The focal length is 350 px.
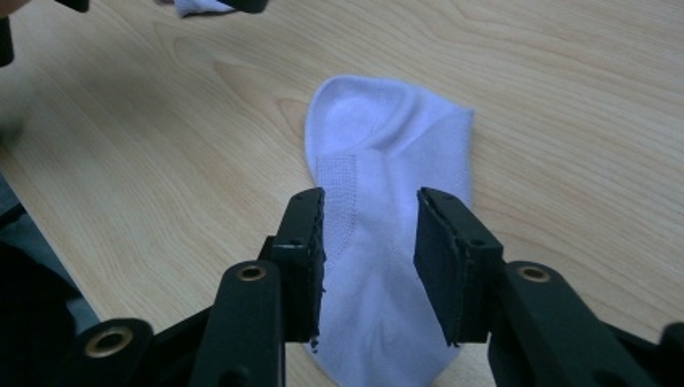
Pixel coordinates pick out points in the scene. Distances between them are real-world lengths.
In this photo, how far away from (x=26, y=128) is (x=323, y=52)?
18.2cm

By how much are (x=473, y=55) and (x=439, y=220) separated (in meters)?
0.149

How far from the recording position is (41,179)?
18.6 cm

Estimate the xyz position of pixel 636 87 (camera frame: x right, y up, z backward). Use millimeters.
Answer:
(148, 53, -175)

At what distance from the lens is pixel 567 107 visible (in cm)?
17.4

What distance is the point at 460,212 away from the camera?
0.087 m

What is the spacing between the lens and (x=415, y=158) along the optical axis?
0.163 meters

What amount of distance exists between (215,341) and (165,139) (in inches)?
6.58

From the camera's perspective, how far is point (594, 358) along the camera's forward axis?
0.048 metres

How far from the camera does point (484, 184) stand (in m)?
0.158

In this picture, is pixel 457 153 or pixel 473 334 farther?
pixel 457 153

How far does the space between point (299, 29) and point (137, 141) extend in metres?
0.119

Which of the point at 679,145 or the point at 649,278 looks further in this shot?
the point at 679,145

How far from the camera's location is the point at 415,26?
21.4cm

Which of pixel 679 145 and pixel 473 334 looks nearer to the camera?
pixel 473 334

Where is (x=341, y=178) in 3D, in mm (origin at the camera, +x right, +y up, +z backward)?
(0, 7, -158)

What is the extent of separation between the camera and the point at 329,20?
22.6 centimetres
